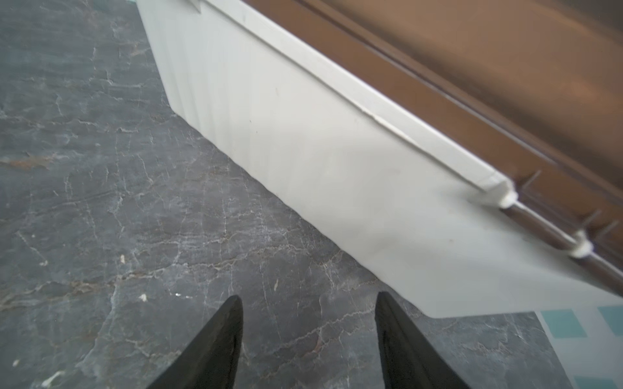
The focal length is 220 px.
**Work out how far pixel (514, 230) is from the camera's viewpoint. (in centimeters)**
8.9 cm, roughly.

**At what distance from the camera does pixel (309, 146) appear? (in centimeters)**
About 13.2 cm.

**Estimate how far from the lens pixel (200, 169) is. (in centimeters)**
Looks like 20.5 cm.

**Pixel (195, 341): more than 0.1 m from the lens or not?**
No.

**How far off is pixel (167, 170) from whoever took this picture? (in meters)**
Approximately 0.196 m.

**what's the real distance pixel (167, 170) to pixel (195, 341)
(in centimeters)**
My estimate is 17.1 cm.

